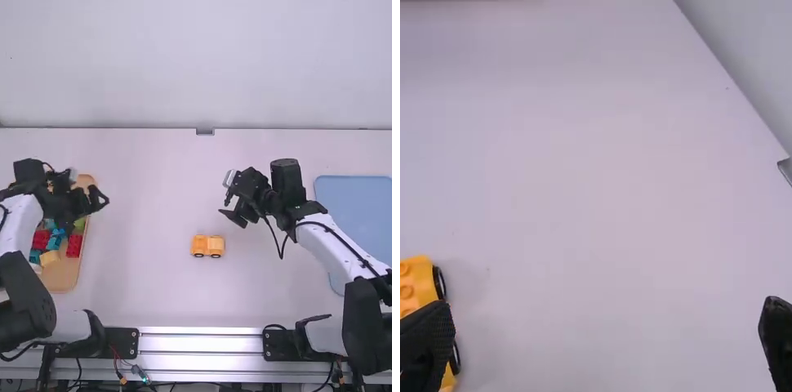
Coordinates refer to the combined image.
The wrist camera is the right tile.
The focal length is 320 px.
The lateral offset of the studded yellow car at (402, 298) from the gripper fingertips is 132 mm to the left.
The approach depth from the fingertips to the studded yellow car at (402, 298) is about 87 mm.
